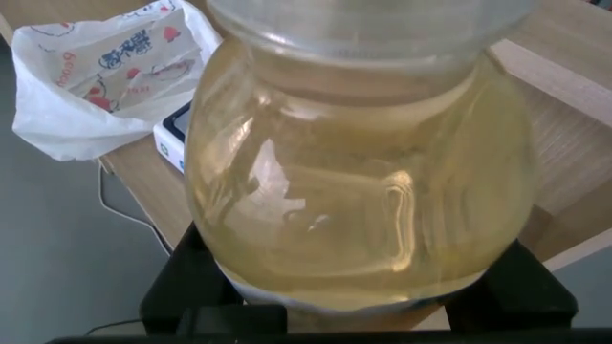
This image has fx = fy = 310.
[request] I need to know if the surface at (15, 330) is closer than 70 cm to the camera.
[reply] no
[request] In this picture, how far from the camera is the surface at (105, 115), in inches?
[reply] It's roughly 18 in from the lens.
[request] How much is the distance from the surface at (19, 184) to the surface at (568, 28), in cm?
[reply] About 166 cm.
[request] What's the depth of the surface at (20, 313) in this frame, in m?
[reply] The camera is 0.94 m from the surface at (20, 313).
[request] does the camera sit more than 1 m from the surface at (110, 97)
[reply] no
